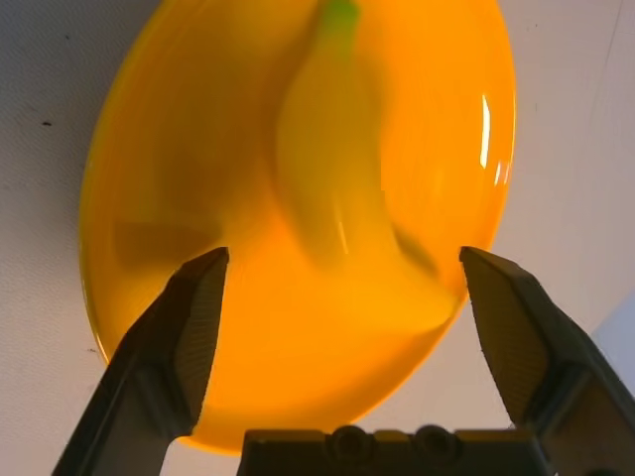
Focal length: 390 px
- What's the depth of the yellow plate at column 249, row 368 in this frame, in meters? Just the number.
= 0.160
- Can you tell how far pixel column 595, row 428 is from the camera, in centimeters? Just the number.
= 7.1
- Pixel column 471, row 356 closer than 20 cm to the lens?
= No
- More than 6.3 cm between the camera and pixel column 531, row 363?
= Yes
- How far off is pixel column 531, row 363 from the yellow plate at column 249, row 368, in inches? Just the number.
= 4.3
